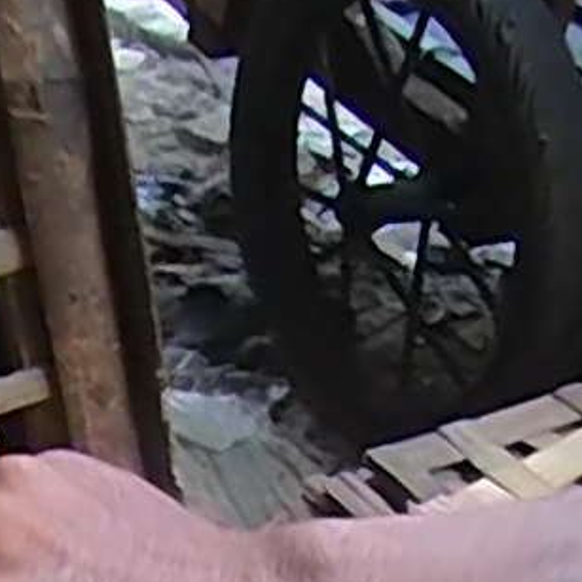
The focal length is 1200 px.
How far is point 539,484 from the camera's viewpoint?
74.6cm

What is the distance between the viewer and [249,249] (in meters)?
1.492

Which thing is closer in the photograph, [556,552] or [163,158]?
[556,552]

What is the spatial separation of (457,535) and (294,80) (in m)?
1.121

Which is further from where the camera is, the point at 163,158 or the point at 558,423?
the point at 163,158

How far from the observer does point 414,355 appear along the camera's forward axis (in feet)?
4.485

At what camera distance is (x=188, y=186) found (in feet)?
5.881

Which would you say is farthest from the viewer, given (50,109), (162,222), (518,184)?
(162,222)

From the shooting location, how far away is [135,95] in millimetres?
2206

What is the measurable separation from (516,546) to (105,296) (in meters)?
0.334

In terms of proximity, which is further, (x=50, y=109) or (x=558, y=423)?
(x=558, y=423)

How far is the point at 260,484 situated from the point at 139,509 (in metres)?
0.899

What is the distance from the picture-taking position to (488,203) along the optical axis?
1.123 meters

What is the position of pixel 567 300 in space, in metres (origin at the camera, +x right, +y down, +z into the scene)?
(0.265, 0.009, 1.134)

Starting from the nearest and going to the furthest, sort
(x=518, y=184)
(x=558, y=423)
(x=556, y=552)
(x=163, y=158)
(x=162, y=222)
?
(x=556, y=552)
(x=558, y=423)
(x=518, y=184)
(x=162, y=222)
(x=163, y=158)

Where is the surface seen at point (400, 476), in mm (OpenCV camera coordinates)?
(73, 123, 784)

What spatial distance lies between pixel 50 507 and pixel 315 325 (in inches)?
46.68

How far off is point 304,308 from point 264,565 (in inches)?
45.61

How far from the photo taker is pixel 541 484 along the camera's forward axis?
746 millimetres

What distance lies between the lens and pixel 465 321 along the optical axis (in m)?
1.617

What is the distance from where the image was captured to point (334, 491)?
792 mm

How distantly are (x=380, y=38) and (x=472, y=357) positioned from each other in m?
0.435

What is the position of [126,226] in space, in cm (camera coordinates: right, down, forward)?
(-8.2, -3.2, 60.5)
